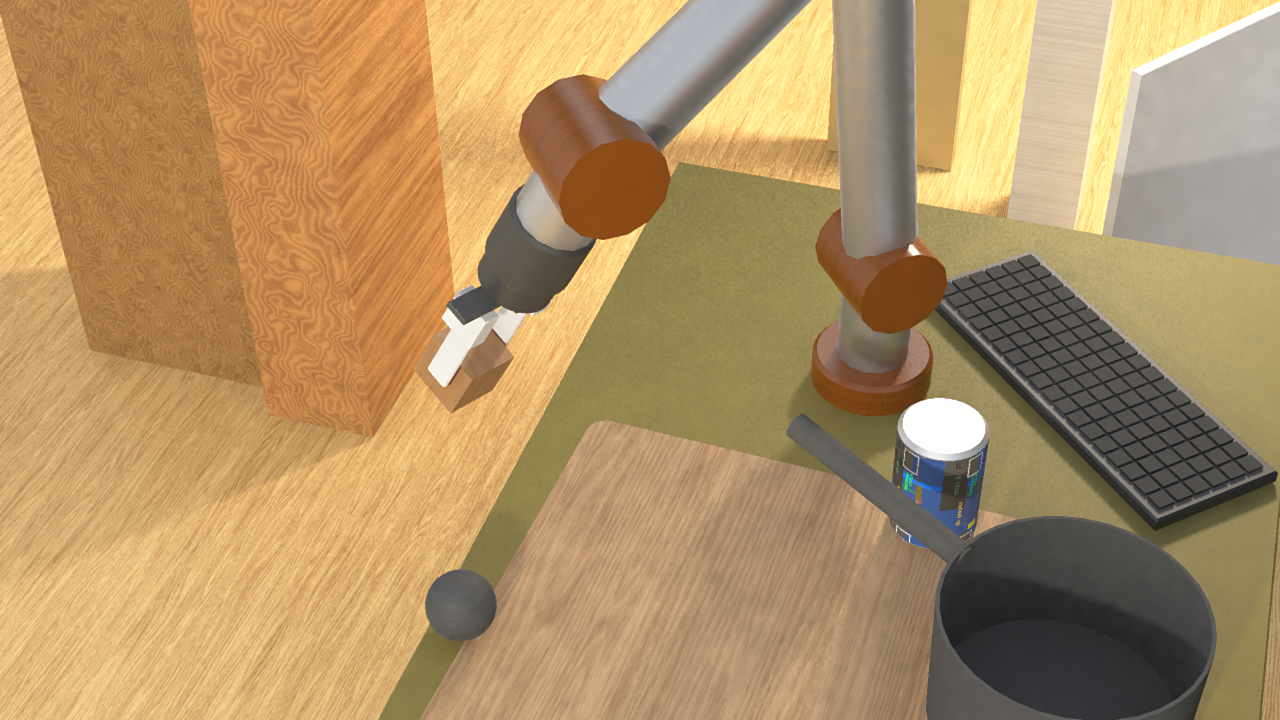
**Tell me the distance from the viewpoint to the keyboard at (1101, 391). Give it in metres. A rough figure will do. Format: JSON**
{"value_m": 1.7}

**What's the as-the-crow-flies distance from the spot at (1057, 321) to the pot at (1047, 613) (metres)? A rough figure will do. Format: JSON**
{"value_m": 0.4}

**which is nearer, the can at (941, 463) or the spot at (1057, 321)
Format: JSON**
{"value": "can at (941, 463)"}

**How far would I have to move to get from the spot at (949, 569) to the keyboard at (1101, 391) in a straight line (metres)? A rough figure will do. Format: JSON**
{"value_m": 0.4}

**Tell me how far it is between the can at (941, 463) and the ball at (460, 605). Give it in metres. A rough figure will do. Format: JSON**
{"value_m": 0.4}

**Say how far the spot at (1156, 42) is from the spot at (423, 716). Give it in metres. A rough figure will do. Format: JSON**
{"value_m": 2.5}

